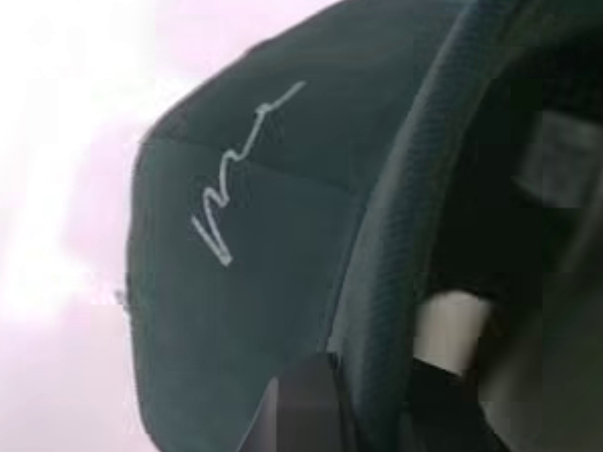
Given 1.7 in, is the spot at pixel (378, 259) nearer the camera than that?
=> no
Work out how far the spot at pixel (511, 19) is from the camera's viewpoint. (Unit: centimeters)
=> 8 cm.
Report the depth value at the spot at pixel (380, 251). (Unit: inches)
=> 3 in or so.
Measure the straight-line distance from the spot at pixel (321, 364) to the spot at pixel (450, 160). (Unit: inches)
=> Close to 1 in.
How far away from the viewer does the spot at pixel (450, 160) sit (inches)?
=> Approximately 3 in.
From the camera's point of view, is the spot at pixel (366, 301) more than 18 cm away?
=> no
